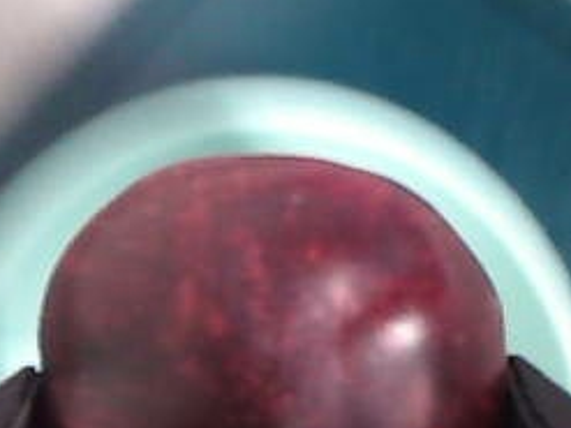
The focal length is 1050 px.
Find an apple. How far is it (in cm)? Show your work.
Location: (271, 336)
Edges: (41, 401), (500, 424)
Apparent span = √((500 − 41)² + (424 − 401)²) = 460 px
Actual span ≈ 4.7 cm
Distance from the camera = focal length × actual span ÷ apparent span = 1050 × 4.7 ÷ 460 = 10.7 cm
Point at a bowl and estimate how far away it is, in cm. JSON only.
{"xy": [401, 139], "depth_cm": 20.9}
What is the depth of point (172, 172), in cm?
12.0
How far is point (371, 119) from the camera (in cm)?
21.0
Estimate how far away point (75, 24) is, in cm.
27.8
